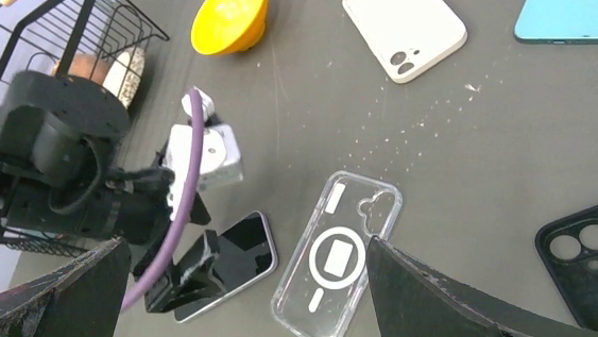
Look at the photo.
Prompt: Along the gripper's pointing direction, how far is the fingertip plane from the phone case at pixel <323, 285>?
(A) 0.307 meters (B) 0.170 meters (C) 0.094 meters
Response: (C) 0.094 meters

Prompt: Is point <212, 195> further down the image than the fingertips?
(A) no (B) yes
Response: (A) no

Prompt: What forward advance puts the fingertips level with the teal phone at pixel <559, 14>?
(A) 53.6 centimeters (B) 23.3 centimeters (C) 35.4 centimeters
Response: (B) 23.3 centimeters

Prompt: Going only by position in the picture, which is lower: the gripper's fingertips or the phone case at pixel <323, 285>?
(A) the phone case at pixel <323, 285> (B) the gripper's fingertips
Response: (A) the phone case at pixel <323, 285>

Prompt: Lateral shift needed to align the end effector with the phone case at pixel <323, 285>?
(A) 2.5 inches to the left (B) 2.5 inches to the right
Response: (B) 2.5 inches to the right

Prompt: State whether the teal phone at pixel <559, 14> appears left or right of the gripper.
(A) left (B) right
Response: (B) right

